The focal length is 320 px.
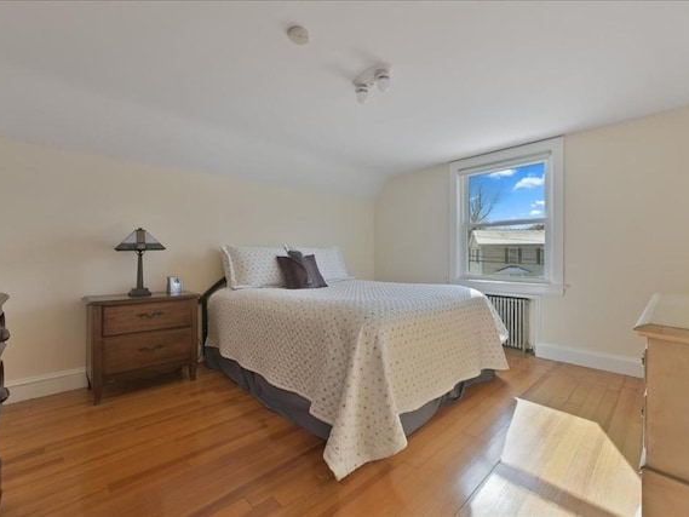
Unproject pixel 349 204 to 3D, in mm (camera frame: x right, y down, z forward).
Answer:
(78, -726, 4231)

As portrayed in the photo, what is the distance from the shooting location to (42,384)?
230cm

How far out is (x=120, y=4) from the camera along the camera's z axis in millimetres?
1369

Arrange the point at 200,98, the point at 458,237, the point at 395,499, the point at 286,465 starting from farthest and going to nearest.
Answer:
1. the point at 458,237
2. the point at 200,98
3. the point at 286,465
4. the point at 395,499

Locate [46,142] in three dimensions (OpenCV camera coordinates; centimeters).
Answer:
(-208, -82, 230)

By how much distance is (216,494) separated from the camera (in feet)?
4.39

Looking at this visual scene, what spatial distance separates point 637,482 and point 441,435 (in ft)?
2.72

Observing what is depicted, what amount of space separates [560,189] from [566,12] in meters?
1.82

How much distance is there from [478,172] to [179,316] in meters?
3.20

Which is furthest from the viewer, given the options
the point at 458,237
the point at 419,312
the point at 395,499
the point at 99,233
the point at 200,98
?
the point at 458,237

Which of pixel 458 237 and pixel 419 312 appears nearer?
pixel 419 312

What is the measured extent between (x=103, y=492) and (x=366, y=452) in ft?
3.67

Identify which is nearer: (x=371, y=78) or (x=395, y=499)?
(x=395, y=499)

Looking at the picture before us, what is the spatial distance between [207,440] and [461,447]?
1347 mm

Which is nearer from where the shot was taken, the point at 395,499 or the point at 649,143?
the point at 395,499

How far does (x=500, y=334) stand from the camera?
2454mm

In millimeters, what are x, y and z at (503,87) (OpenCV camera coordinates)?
(1019, -1090, 1991)

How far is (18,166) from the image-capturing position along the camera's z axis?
224cm

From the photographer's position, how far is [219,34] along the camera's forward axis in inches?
60.9

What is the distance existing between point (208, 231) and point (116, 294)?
894 mm

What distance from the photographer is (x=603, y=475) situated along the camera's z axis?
1374 millimetres

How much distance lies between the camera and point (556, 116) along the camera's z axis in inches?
94.9

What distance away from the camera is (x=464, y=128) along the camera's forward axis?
265 cm
